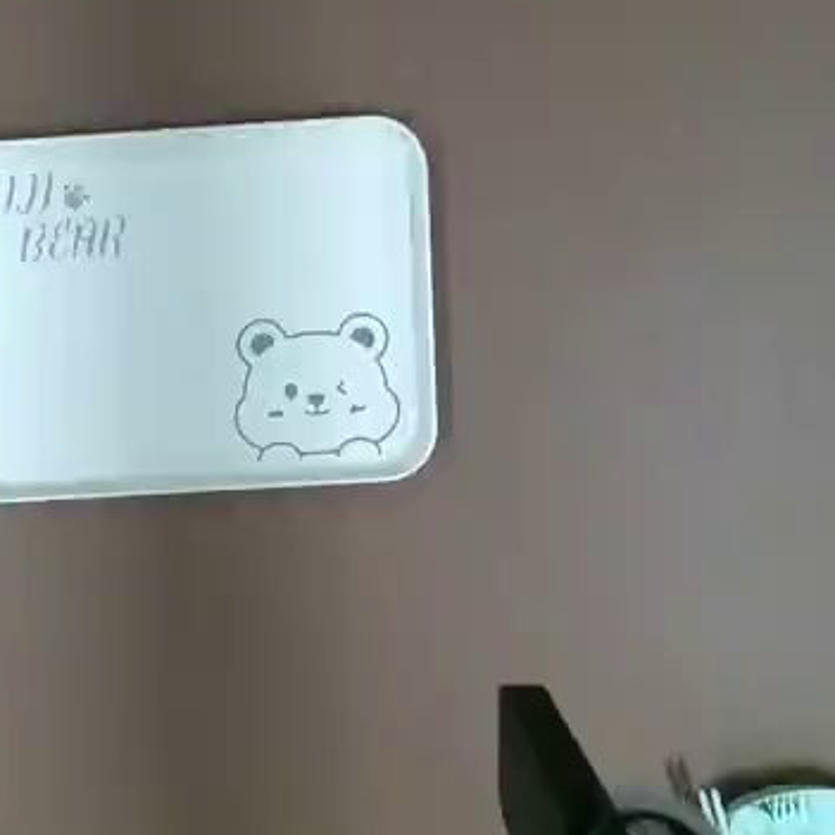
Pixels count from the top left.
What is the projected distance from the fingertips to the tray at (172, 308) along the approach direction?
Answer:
42 centimeters.
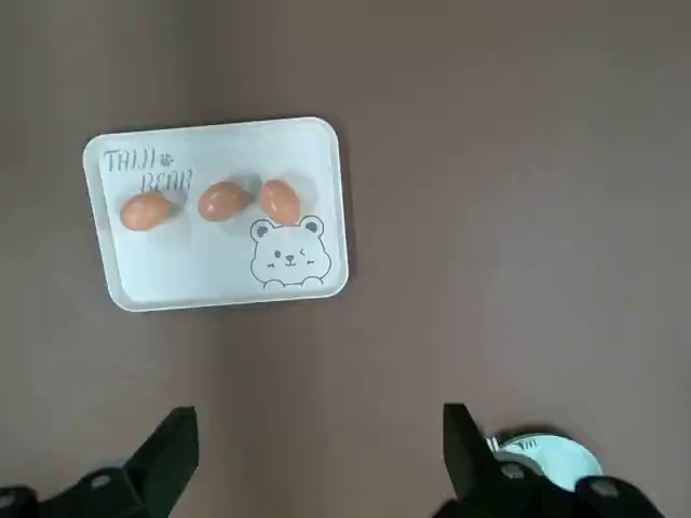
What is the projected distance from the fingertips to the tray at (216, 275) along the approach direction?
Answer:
38 centimeters.
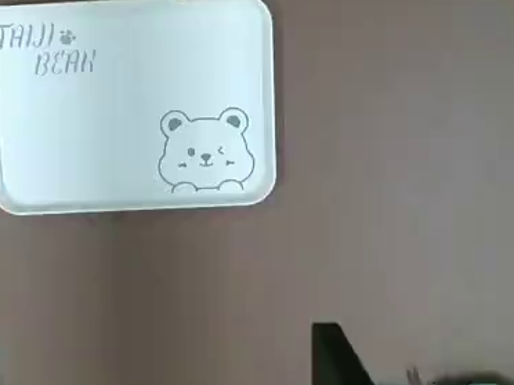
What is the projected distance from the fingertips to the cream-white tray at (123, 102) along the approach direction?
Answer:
42 centimeters.
